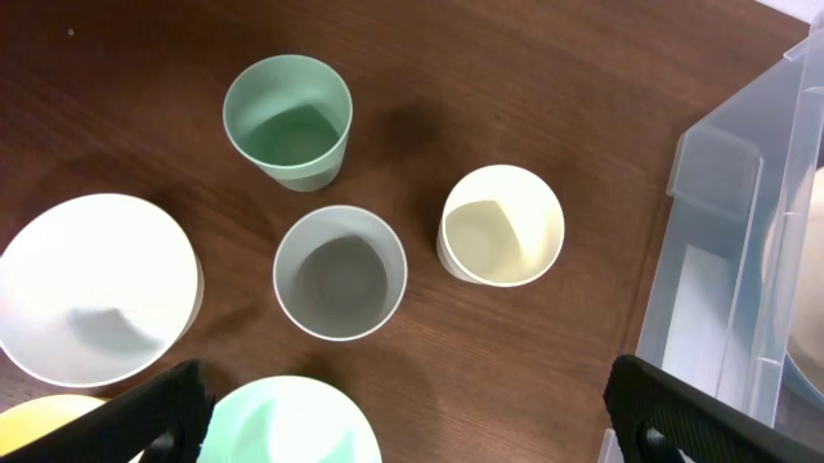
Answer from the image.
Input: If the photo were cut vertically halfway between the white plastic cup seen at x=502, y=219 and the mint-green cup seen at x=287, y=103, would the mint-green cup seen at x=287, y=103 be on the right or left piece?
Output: Left
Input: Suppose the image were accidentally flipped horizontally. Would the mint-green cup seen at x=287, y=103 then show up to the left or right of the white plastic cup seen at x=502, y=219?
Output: Right
